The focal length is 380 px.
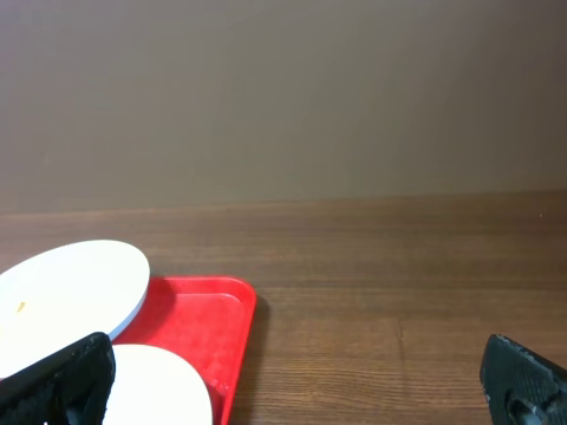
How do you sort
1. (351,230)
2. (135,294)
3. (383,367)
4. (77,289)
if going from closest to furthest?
1. (383,367)
2. (135,294)
3. (77,289)
4. (351,230)

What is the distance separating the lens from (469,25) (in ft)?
1.607

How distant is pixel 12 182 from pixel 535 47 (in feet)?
2.743

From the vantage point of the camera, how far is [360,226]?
0.532m

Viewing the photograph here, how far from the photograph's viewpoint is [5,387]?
0.218ft

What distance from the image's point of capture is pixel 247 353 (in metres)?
0.338

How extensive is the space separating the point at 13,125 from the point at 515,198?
2.592 feet

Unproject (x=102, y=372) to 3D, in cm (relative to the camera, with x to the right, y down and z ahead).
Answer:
(-4.3, 3.8, 9.2)

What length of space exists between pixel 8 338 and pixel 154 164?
1.069 ft

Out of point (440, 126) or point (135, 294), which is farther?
point (440, 126)

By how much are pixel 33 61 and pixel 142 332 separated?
451mm

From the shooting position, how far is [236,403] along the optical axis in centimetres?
29.5

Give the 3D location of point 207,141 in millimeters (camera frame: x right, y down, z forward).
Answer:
(-117, -111, 599)

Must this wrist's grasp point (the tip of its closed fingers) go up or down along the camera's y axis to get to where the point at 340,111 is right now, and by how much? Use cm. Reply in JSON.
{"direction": "up", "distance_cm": 18.2}

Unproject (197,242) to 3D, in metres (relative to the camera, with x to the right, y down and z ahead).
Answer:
(-0.116, 0.041, 0.528)

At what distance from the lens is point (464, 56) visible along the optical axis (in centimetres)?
50.8

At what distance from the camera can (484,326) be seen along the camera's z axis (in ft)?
1.116

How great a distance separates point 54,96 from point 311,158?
0.401 metres

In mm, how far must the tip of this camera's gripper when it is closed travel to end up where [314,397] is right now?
225

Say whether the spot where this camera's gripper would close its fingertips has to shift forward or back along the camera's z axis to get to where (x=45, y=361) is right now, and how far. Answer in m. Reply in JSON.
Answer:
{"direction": "back", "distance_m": 0.019}

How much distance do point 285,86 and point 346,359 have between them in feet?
1.261

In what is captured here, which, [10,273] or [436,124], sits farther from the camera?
[436,124]

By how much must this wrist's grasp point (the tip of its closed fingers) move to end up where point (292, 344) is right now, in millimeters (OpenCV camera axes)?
(5, 84, 249)

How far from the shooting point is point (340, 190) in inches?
24.27

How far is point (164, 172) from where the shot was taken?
632mm

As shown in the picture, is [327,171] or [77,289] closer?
[77,289]

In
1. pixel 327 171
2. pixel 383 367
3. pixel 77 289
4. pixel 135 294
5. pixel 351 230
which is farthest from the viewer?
pixel 327 171
